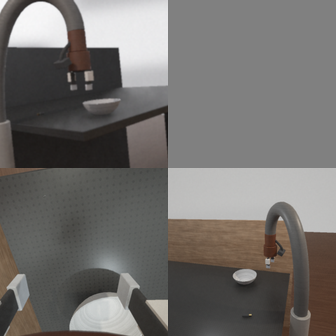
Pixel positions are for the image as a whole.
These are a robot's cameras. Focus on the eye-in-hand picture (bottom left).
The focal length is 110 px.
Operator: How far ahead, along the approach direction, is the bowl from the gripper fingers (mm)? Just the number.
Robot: 109
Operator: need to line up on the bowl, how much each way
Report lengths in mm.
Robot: 78 right and 173 down
